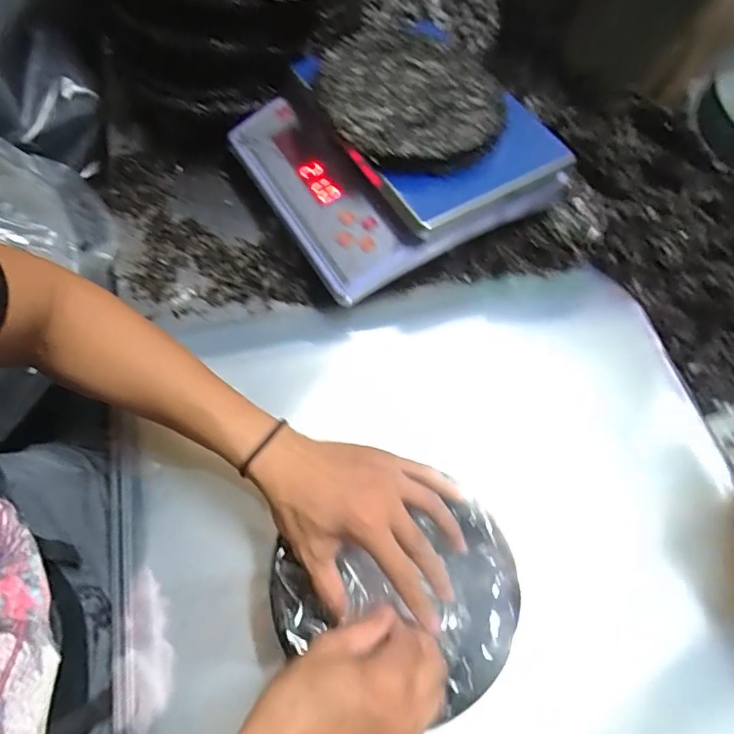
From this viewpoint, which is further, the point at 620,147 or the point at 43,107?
the point at 43,107

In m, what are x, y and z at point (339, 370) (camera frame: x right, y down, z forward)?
(-0.031, 0.004, 0.564)

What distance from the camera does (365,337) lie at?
0.565 metres

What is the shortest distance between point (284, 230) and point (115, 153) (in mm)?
288

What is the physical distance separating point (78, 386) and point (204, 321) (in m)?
0.182

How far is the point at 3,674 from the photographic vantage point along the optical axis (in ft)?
0.821

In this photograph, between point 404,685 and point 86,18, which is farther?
point 86,18

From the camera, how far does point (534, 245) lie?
610mm

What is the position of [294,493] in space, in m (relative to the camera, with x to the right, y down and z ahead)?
(-0.052, 0.091, 0.357)

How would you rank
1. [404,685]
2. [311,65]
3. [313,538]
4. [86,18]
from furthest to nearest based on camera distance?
[86,18] > [311,65] > [313,538] > [404,685]

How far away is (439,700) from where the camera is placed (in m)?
0.318

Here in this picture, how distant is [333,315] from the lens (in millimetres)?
564

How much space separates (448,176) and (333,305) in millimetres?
183

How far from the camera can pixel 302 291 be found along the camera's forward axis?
56.4 cm

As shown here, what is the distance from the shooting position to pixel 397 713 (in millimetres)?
276

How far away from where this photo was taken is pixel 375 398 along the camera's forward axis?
572 millimetres

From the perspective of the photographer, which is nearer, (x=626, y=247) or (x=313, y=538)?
(x=313, y=538)

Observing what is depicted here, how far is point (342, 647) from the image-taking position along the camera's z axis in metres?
0.308

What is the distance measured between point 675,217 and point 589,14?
0.270m

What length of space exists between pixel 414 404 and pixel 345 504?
24.4 centimetres

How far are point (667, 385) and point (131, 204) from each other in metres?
0.654

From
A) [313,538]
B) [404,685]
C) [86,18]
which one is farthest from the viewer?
[86,18]

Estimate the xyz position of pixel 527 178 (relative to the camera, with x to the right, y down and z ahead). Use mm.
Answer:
(169, -199, 526)
